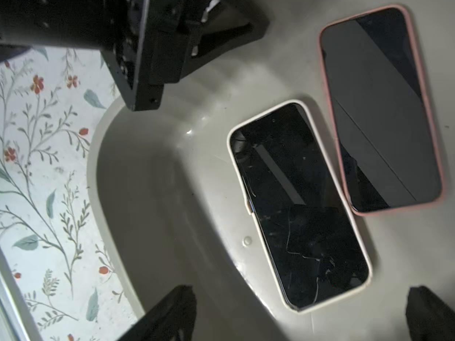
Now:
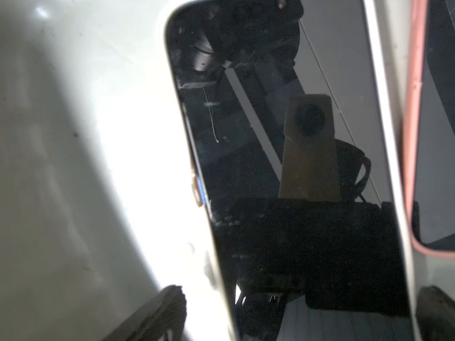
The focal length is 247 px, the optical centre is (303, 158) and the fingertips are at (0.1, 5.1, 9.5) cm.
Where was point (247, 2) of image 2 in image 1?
[260, 122]
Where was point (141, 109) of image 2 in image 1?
[222, 177]
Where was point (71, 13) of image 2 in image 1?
[190, 142]
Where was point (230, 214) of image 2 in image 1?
[265, 213]
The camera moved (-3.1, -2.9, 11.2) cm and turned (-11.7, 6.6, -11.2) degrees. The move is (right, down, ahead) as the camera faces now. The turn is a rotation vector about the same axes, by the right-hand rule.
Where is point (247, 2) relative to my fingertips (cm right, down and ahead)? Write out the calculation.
In image 1: (260, 122)
Lens distortion: small, but non-square pixels can throw off triangulation
Depth by eye ~ 9.1 cm
Right of the camera ~ -2.1 cm
Down from the camera ~ -5.4 cm
From the fingertips = (right, down, depth) - fingertips = (-2.1, -5.4, 9.1) - (0.1, 5.1, 9.5) = (-2.2, -10.5, -0.4) cm
Between the fingers? no
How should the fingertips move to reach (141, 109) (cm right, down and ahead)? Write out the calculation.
In image 1: (222, 177)
Lens distortion: small
Corrected for the turn = (222, 177) rotated by (11.7, -6.6, 11.2) degrees = (191, 106)
Shift in x = 191 - 141 = 50 px
Pixels from centre = 191 - 303 = -112 px
Depth = (focal length * move right - pixels from centre * move ahead) / shift = (247 * (-3.1) - (-112) * 11.2) / 50 = (-765.7 - (-1254.4)) / 50 = 488.7 / 50 = 9.8 cm
Right of the camera = (x - centre x) * depth / focal length = (141 - 303) * 9.8 / 247 = -6.4 cm
Down from the camera = (y - centre y) * depth / focal length = (109 - 158) * 9.8 / 247 = -1.9 cm
From the fingertips = (right, down, depth) - fingertips = (-6.4, -1.9, 9.8) - (0.1, 5.1, 9.5) = (-6.5, -7.0, 0.3) cm
Between the fingers? no
